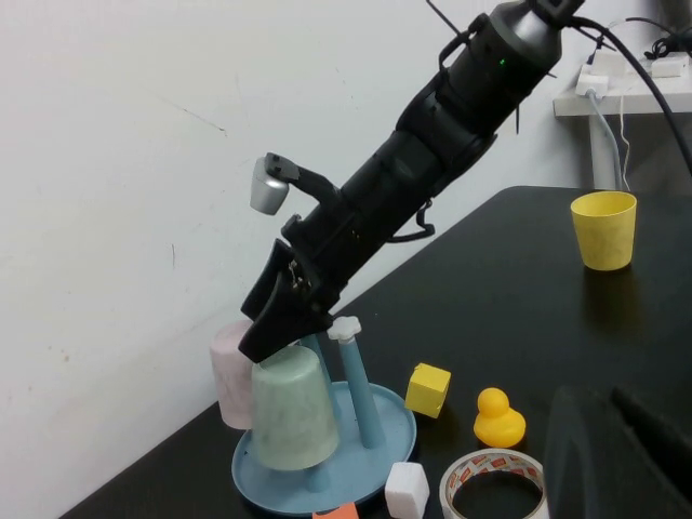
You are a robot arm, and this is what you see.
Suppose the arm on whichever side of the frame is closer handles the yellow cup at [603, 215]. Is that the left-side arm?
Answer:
no
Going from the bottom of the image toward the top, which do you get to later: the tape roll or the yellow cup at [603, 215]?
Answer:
the yellow cup
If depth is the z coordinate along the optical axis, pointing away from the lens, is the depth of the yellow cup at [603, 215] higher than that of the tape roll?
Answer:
yes
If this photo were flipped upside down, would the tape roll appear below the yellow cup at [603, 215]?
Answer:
no
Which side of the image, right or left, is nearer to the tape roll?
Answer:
right
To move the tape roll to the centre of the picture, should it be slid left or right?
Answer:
left
